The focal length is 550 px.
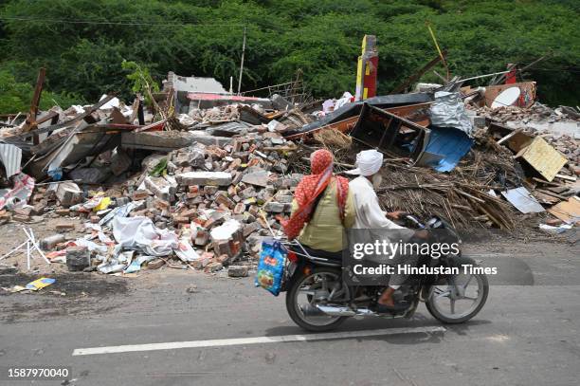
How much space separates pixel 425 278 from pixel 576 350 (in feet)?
4.72

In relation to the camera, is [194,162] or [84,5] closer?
[194,162]

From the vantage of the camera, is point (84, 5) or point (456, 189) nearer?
point (456, 189)

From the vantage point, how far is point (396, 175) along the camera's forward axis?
388 inches

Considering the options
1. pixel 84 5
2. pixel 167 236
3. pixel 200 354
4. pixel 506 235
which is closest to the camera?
pixel 200 354

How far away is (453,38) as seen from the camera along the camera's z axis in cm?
3155

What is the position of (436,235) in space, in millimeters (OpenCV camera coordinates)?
(1330, 387, 5027)

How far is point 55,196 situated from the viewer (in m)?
10.0

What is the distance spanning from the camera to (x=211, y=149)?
10688mm

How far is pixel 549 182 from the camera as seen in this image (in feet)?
39.1

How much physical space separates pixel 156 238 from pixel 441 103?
6.38 meters

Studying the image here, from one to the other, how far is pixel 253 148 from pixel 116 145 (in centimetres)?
276

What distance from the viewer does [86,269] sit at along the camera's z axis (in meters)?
7.23

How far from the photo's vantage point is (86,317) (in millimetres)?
5637

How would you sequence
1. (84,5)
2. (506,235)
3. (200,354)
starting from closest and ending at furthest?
1. (200,354)
2. (506,235)
3. (84,5)

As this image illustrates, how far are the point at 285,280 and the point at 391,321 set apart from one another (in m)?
1.21

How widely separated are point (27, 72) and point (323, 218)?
26572 millimetres

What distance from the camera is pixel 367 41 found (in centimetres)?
1373

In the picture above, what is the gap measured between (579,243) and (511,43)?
76.9 ft

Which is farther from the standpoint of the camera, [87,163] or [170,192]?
[87,163]

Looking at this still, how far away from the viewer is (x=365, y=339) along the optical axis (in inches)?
197

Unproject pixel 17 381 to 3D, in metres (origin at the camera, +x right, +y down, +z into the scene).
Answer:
(-2.09, 1.45, 4.24)

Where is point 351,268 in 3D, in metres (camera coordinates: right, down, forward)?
(0.55, 0.68, 4.97)
